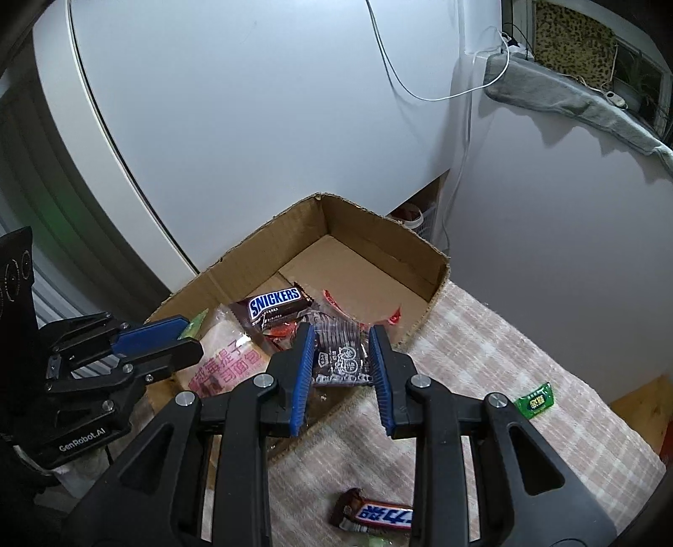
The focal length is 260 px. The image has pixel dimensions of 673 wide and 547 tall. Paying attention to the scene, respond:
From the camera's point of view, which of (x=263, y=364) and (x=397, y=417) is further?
(x=263, y=364)

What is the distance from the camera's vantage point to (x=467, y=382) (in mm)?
187

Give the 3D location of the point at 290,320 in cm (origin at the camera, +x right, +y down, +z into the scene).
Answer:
(-4.0, 4.5, 21.4)

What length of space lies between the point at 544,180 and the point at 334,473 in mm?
622

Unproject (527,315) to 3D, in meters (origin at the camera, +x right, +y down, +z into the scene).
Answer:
(0.587, 0.150, 0.643)

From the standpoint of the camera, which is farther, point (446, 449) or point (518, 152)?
point (518, 152)

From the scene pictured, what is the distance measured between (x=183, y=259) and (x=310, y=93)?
0.244m

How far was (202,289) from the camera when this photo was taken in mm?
226

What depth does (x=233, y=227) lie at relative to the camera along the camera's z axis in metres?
0.295

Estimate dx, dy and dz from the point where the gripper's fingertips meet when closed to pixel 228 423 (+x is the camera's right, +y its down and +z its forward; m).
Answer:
(-0.030, 0.005, -0.074)

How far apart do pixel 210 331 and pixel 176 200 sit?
138 mm

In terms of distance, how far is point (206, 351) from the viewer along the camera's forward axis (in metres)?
0.186

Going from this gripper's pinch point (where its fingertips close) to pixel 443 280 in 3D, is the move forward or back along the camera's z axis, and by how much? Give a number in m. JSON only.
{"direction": "forward", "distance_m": 0.055}

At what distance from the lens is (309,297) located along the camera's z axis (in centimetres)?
24.2

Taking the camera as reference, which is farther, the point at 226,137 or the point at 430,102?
the point at 430,102

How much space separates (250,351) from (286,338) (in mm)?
31

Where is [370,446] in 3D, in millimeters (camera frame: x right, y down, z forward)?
(25, 142, 168)

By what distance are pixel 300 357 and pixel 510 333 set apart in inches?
8.49

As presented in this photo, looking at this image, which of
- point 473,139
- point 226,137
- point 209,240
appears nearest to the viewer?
point 226,137

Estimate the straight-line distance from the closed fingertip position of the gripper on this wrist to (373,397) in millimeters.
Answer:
101

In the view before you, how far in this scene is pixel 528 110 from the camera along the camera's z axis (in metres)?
0.343

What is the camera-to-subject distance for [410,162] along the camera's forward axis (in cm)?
47.3

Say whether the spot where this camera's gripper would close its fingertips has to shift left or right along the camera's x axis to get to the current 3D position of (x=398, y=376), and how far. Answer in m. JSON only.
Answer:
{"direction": "right", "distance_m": 0.019}

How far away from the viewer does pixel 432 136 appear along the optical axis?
18.51 inches

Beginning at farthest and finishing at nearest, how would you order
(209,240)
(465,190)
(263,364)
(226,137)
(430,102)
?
(465,190) → (430,102) → (209,240) → (226,137) → (263,364)

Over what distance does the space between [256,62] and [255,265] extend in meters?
0.217

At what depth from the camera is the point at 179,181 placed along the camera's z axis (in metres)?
0.215
